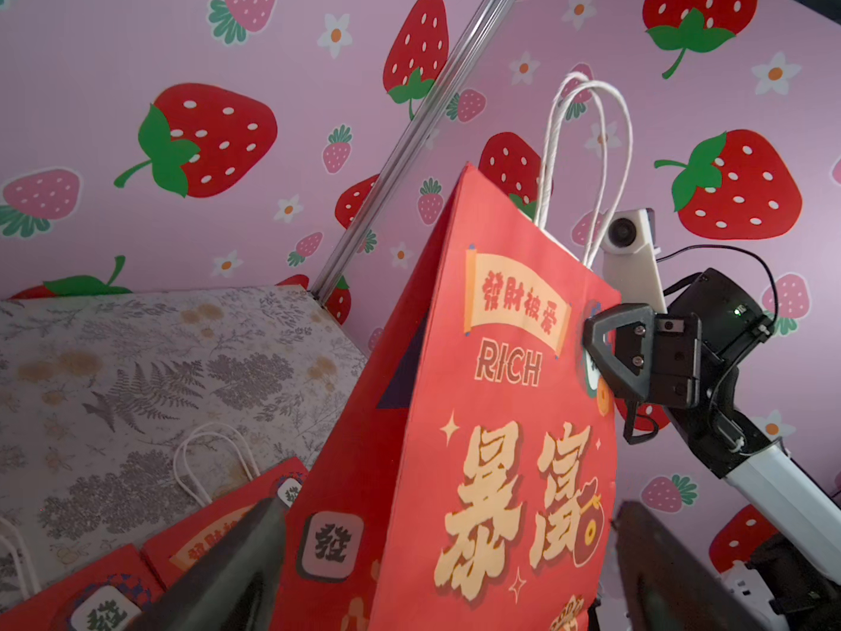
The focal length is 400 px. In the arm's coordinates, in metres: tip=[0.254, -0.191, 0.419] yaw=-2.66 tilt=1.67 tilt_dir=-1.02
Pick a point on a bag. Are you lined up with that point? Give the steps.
Bag: pixel (460, 481)
Spot straight below the gripper: below the picture
Offset right in the picture ~ 0.022 m
Offset up in the picture ~ 0.051 m
Picture right, in the arm's axes = (cos(yaw), sin(yaw)) = (cos(-2.66), sin(-2.66)) = (-0.886, -0.463)
Picture up, in the arm's axes = (-sin(yaw), cos(yaw)) = (0.463, -0.886)
Move = offset right * picture right + offset up * picture up = 0.022 * (-0.886, -0.463) + 0.051 * (0.463, -0.886) = (0.004, -0.055) m
Goal = tip + move = (0.254, -0.191) + (0.004, -0.055) = (0.258, -0.246) m
Distance to move = sqrt(0.004**2 + (-0.055)**2) = 0.055 m
Lined up (within 0.02 m)? 0.055 >= 0.02, so no
